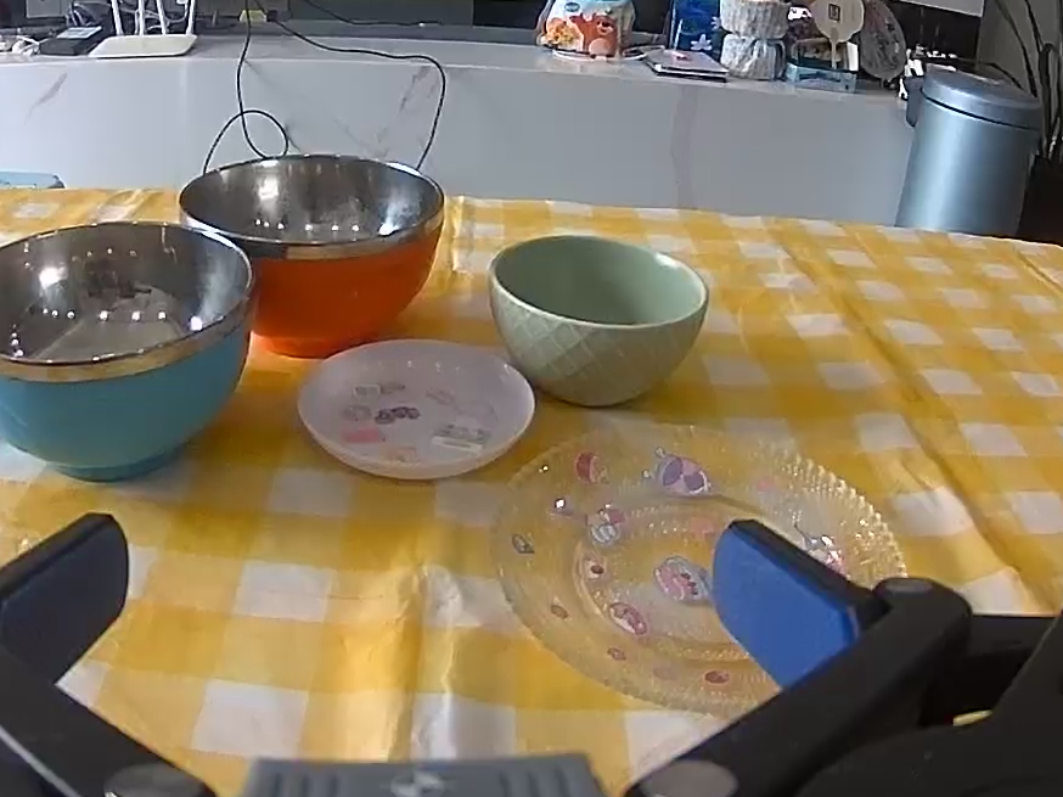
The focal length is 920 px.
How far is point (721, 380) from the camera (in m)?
0.416
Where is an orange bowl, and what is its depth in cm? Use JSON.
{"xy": [339, 292], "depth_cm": 38.9}
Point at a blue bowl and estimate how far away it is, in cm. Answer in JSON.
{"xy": [89, 303], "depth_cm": 36.1}
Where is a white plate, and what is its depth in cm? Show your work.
Position in the image: (400, 408)
Edge pixels: (299, 410), (533, 410)
Span in pixels = 533 − 299 = 234 px
Real span ≈ 9.4 cm
Distance = focal length × real span ÷ span in pixels = 920 × 9.4 ÷ 234 = 37.0 cm
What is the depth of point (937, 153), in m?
1.404
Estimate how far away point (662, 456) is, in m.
0.353
